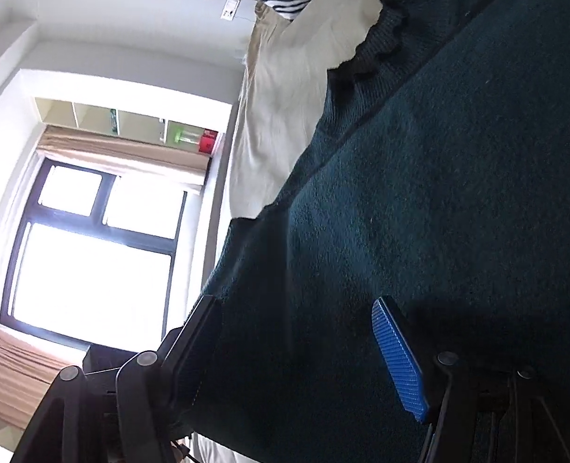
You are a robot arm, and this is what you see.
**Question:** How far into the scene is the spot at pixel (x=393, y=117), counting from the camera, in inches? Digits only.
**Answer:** 6.3

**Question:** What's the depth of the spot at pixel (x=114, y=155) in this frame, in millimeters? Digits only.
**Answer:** 2406

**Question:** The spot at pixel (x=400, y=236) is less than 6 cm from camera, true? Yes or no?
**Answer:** No

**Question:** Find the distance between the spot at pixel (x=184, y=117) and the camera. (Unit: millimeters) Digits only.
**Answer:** 2100

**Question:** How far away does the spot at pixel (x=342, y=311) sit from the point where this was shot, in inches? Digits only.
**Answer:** 6.3

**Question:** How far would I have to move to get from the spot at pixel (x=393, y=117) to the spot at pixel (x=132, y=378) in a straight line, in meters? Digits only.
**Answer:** 0.184

